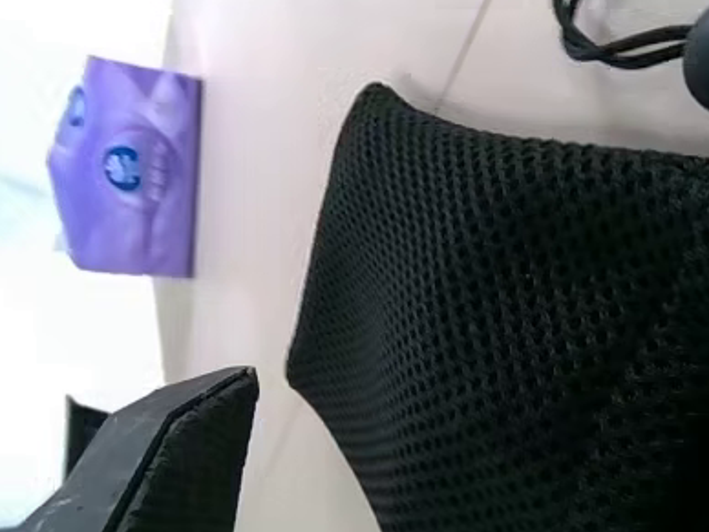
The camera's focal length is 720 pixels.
What's the range from the camera to the black drawstring pouch at (563,439)?
About 10.5 cm.
Which of the spot at (388,520) and the spot at (174,101) is at the front, depth-wise?
The spot at (388,520), it seems.
Is the spot at (391,273) out past 40 cm from the camera?
no
what is distance of the spot at (362,139) to the camera
I'd say 17.1 cm.
